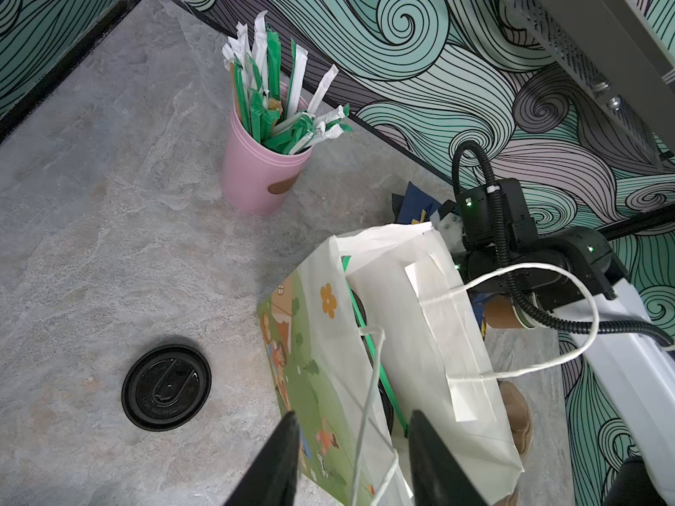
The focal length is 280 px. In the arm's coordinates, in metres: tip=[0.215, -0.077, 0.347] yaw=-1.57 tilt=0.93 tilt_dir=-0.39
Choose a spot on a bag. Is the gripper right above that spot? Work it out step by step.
Bag: pixel (310, 345)
Where the gripper would land: (232, 390)
Offset right in the image ≈ 0.040 m
Offset up in the image ≈ 0.039 m
Image right, in the arm's axes = (cos(yaw), sin(yaw)) = (cos(-1.57), sin(-1.57)) = (0.001, -1.000)
Image up, in the arm's axes = (-sin(yaw), cos(yaw)) = (1.000, 0.001)
Move = offset right × image right + offset up × image up = 0.040 × (0.001, -1.000) + 0.039 × (1.000, 0.001) = (0.039, -0.040) m
New position = tip + move = (0.215, -0.077) + (0.039, -0.040) = (0.254, -0.117) m
Length of the move = √(0.039² + (-0.040)²) = 0.056 m
Lined up (within 0.02 m)? 0.056 ≥ 0.02, so no
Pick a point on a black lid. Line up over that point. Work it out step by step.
Black lid: pixel (167, 383)
Where the gripper would land: (232, 390)
Offset right in the image ≈ -0.075 m
Offset up in the image ≈ 0.009 m
Image right, in the arm's axes = (cos(yaw), sin(yaw)) = (cos(-1.57), sin(-1.57)) = (0.001, -1.000)
Image up, in the arm's axes = (-sin(yaw), cos(yaw)) = (1.000, 0.001)
Move = offset right × image right + offset up × image up = -0.075 × (0.001, -1.000) + 0.009 × (1.000, 0.001) = (0.009, 0.075) m
New position = tip + move = (0.215, -0.077) + (0.009, 0.075) = (0.224, -0.002) m
Length of the move = √(0.009² + 0.075²) = 0.076 m
Lined up already (within 0.02 m)? 0.076 ≥ 0.02, so no
